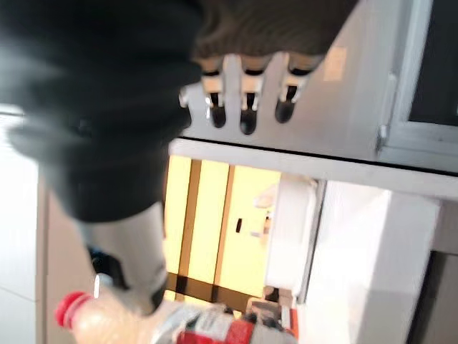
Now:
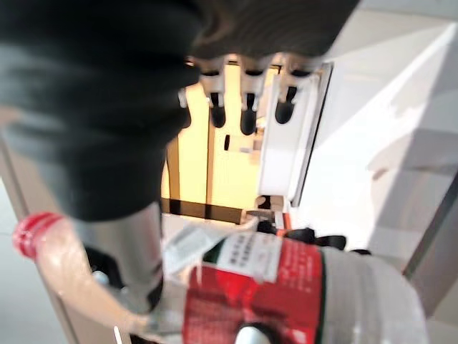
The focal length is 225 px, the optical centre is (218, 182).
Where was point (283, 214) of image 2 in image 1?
[291, 310]
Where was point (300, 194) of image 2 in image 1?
[305, 291]
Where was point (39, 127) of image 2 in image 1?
on the gripper
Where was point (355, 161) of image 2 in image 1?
[345, 270]
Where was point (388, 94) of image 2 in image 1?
[362, 218]
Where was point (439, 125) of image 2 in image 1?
[399, 253]
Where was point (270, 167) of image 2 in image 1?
[276, 258]
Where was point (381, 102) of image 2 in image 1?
[359, 222]
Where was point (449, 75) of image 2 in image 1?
[399, 216]
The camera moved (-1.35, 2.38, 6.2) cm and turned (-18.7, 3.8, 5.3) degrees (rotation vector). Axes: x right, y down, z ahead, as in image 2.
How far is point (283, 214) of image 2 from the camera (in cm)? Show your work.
Match in image 1: (291, 310)
Lens distortion: small
Corrected for the turn = (291, 310) rotated by (18.7, -3.8, -5.3) degrees = (275, 219)
Disparity in x = 275 − 283 = -8 px, too small to triangulate
Depth ≈ 66.0 cm
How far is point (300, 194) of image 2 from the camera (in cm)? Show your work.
Match in image 1: (305, 291)
Lens distortion: small
Corrected for the turn = (305, 291) rotated by (18.7, -3.8, -5.3) degrees = (287, 202)
Disparity in x = 287 − 300 = -13 px
Pixels from centre = 287 − 218 = 69 px
Depth = (focal length × move right − pixels from centre × move ahead) ÷ disparity = (225 × (-1.35) − 69 × 6.2) ÷ (-13) = (-303.75 − 427.8) ÷ (-13) = -731.55 ÷ (-13) = 56.3 cm
